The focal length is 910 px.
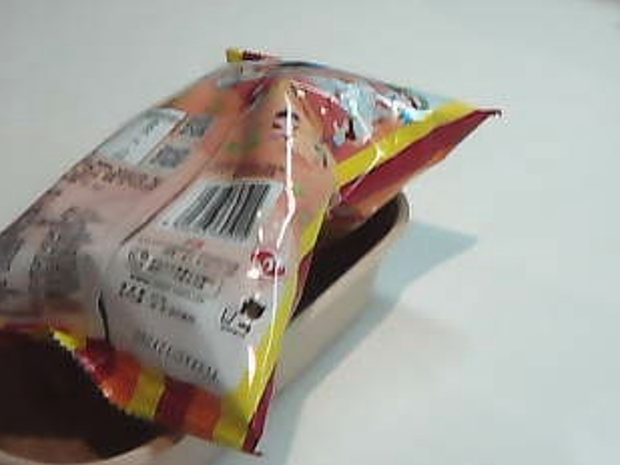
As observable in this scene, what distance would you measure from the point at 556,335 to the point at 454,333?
1.69 inches

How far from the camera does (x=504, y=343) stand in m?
0.377

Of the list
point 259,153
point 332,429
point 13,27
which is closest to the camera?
point 259,153

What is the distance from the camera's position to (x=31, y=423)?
1.164 feet

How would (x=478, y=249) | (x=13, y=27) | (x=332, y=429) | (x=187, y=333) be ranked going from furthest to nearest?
1. (x=13, y=27)
2. (x=478, y=249)
3. (x=332, y=429)
4. (x=187, y=333)

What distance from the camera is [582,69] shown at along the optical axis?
0.565 meters

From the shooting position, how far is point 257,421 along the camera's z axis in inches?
10.53

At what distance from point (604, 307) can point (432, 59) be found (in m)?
0.251

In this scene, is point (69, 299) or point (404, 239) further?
point (404, 239)

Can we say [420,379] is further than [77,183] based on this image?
Yes

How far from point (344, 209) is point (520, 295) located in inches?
4.30

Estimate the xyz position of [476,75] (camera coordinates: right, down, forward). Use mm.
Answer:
(105, -99, 565)

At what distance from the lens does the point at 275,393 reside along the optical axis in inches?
14.43

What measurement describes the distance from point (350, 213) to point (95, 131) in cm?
24.7

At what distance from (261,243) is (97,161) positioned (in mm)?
80

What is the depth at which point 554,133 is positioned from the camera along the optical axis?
50.4cm

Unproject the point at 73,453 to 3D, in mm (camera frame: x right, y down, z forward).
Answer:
(-81, 77, 347)

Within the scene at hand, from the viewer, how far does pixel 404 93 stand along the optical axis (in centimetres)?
34.5

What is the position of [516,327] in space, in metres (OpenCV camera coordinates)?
(0.087, 0.041, 0.384)

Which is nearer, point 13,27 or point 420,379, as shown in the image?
point 420,379

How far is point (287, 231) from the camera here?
29.2cm

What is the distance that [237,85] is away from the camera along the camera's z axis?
347 millimetres

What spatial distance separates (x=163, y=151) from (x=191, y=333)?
0.083 meters
